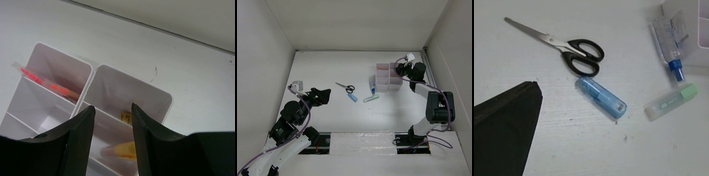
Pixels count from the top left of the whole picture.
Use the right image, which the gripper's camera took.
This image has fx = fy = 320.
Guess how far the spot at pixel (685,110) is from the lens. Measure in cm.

55.1 centimeters

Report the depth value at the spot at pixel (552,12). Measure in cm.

52.0 centimeters

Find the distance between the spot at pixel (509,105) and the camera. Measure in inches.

4.9 inches

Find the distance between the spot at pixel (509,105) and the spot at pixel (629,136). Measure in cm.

37.8 centimeters

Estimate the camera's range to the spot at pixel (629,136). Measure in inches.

19.2 inches

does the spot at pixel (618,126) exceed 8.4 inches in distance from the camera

yep

